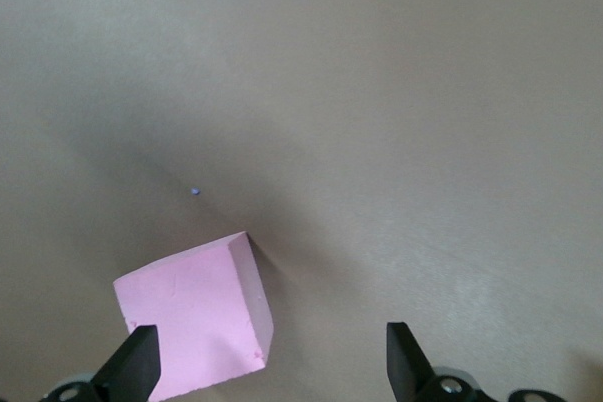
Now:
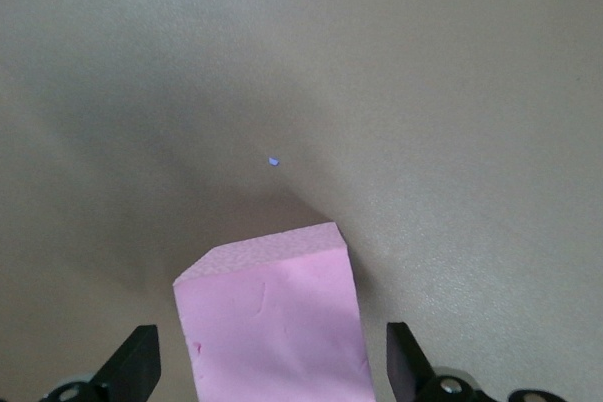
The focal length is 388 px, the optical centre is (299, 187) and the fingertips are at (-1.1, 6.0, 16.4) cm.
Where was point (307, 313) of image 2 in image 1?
[206, 293]
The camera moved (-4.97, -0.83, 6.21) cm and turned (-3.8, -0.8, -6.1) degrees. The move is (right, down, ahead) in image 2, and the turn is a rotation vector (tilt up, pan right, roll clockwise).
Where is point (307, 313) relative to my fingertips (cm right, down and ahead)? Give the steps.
Same point in image 1: (206, 293)
Lens distortion: small
Corrected for the turn = (206, 293) rotated by (3.8, 0.8, 6.1) degrees = (204, 256)
Disparity in x = 204 − 307 = -103 px
Pixels from centre = 204 − 299 = -95 px
Depth = (focal length × move right − pixels from centre × move ahead) ÷ disparity = (388 × (-4.97) − (-95) × 6.21) ÷ (-103) = (-1928.36 − (-589.95)) ÷ (-103) = -1338.41 ÷ (-103) = 13.0 cm
Right of the camera = (x − centre x) × depth ÷ focal length = (307 − 299) × 13.0 ÷ 388 = 0.3 cm
Down from the camera = (y − centre y) × depth ÷ focal length = (313 − 187) × 13.0 ÷ 388 = 4.2 cm
Offset = (right, down, depth) − fingertips = (0.3, 4.2, 13.0) − (-1.1, 6.0, 16.4) = (1.4, -1.8, -3.4) cm
Would the fingertips close on that exact spot? no
